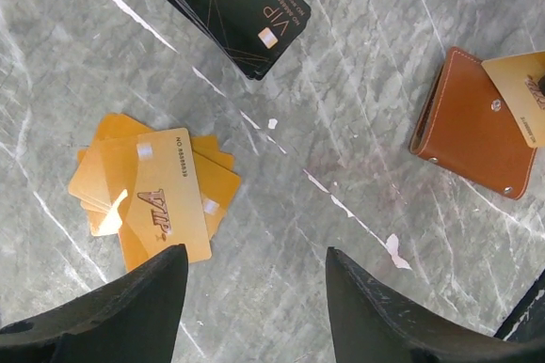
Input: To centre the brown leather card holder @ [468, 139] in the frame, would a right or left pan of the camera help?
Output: Right.
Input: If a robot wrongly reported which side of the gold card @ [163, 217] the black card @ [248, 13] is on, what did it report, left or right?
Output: Left.
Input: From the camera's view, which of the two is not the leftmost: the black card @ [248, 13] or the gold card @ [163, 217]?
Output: The black card.
